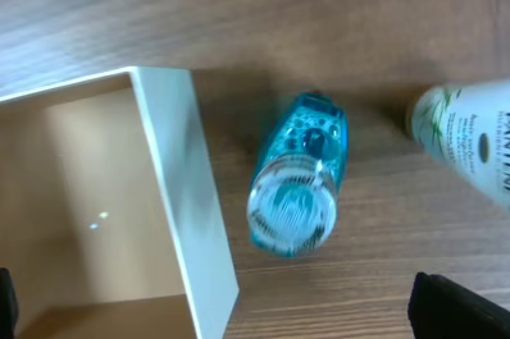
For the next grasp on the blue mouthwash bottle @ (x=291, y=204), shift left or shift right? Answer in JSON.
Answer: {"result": "right"}
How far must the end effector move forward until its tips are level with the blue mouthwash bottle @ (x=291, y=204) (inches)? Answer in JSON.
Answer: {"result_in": 0.8}
